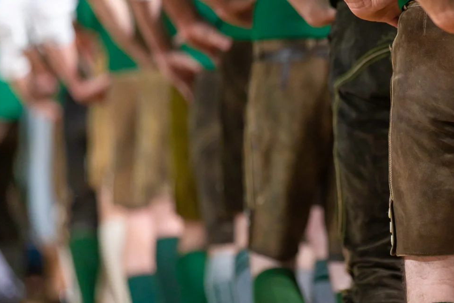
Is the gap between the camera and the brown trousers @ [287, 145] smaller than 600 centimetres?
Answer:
Yes
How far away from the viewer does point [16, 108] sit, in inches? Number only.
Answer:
200.4
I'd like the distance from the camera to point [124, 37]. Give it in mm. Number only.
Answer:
4415
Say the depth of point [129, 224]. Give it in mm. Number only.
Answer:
4608
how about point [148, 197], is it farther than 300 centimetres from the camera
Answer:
Yes
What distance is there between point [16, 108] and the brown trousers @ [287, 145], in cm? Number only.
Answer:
195.0
